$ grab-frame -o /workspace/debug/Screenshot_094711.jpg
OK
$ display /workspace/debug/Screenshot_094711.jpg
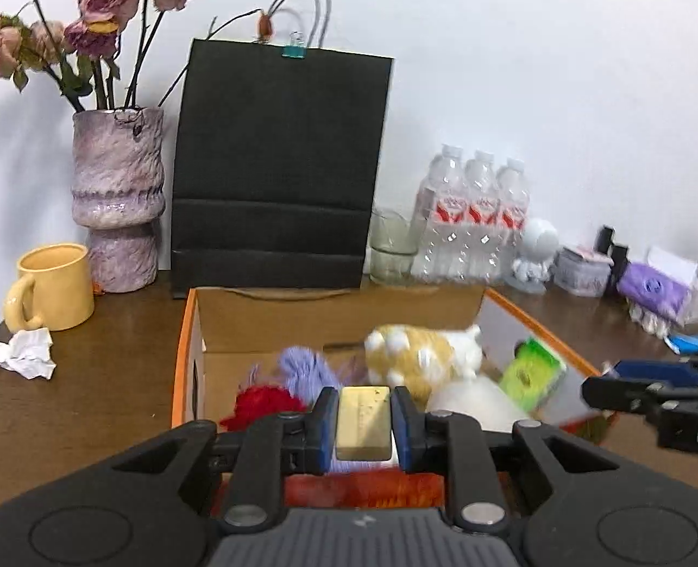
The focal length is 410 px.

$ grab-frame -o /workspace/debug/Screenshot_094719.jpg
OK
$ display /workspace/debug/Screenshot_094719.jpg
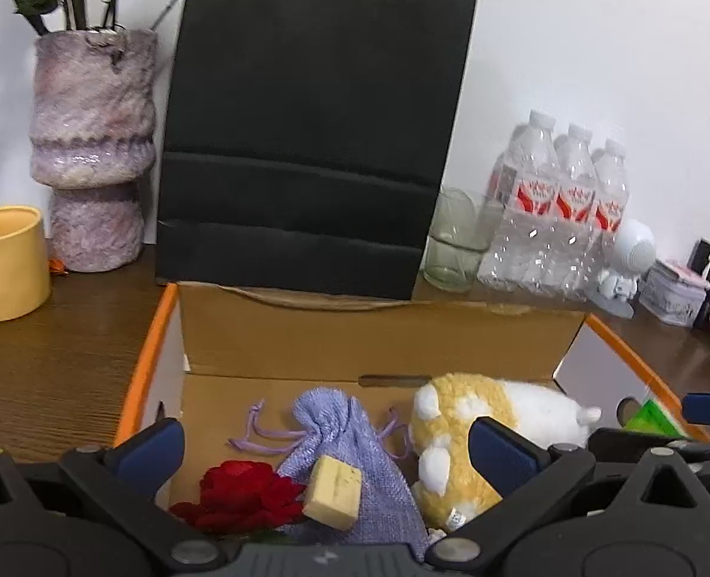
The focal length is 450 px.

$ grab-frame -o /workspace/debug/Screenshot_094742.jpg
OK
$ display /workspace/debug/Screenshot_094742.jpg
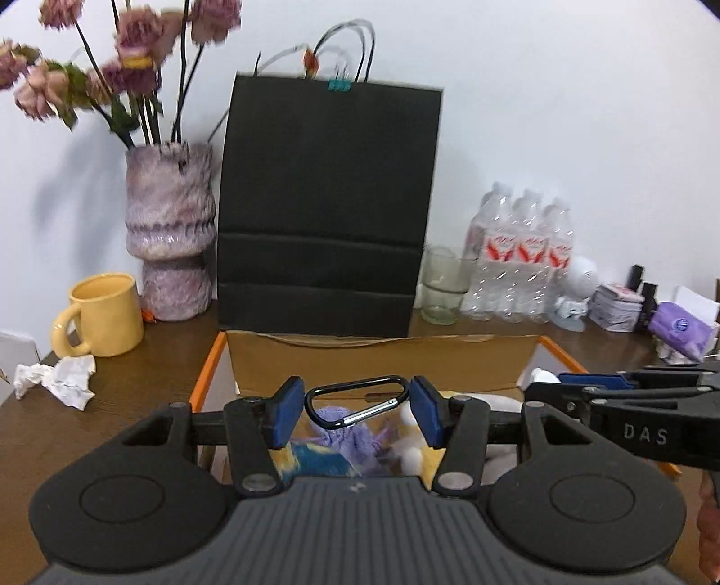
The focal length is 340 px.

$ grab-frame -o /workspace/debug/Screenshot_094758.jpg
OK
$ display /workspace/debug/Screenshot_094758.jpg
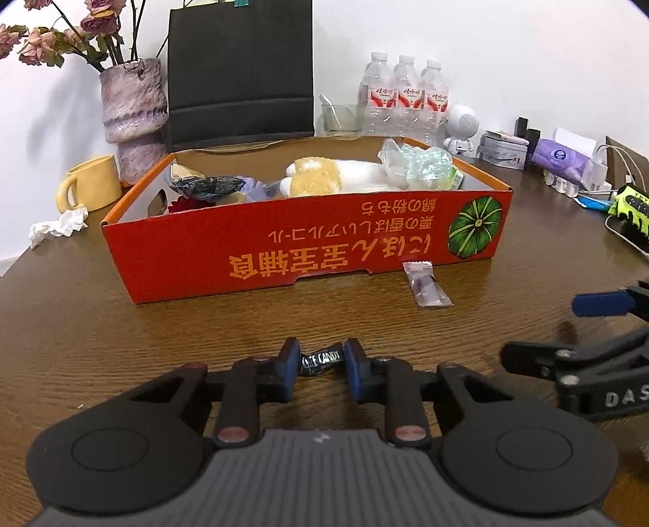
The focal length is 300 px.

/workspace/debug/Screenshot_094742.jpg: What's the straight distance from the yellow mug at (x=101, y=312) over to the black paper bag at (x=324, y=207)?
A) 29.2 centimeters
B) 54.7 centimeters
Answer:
A)
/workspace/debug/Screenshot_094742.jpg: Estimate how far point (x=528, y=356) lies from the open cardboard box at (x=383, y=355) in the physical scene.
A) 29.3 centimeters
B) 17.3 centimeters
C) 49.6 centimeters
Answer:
B)
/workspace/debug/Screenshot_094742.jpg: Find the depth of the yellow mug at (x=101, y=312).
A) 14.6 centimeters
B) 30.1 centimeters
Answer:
B)
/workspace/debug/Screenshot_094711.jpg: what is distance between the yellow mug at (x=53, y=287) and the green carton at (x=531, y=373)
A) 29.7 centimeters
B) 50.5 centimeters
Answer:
B)
